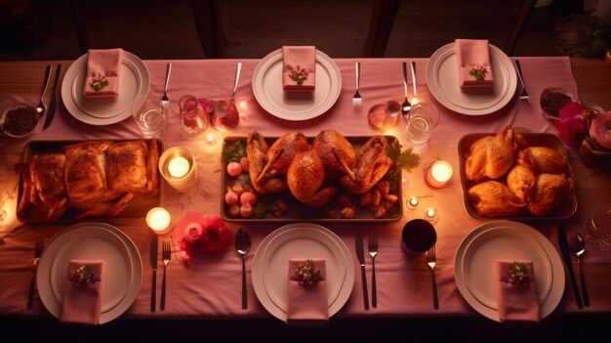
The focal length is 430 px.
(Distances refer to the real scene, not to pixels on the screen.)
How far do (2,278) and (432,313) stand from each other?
2.07 meters

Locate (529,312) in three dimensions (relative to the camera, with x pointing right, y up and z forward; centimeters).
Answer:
(103, -65, 197)

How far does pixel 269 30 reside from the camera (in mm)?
4215

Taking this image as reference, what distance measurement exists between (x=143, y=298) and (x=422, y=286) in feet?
4.42

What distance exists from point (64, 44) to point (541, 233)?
14.1ft

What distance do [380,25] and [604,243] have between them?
6.24ft

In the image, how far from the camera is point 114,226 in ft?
7.11

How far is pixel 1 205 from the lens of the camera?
7.16 ft

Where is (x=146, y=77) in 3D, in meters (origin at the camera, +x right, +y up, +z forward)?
(-0.90, 0.53, 2.43)

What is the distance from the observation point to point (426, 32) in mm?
4234

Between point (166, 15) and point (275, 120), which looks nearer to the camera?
point (275, 120)

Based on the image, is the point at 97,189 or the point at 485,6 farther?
the point at 485,6

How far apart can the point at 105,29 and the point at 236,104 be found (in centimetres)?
258

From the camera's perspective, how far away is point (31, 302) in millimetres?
2033

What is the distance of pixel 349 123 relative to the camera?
2.38 metres

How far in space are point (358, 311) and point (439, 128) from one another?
1.08 meters

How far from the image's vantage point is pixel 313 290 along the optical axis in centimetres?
202

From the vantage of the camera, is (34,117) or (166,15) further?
(166,15)

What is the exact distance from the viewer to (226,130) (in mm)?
2359

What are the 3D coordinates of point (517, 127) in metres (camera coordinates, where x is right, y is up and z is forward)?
(1.17, 0.24, 2.37)

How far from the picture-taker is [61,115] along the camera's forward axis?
2.38 meters
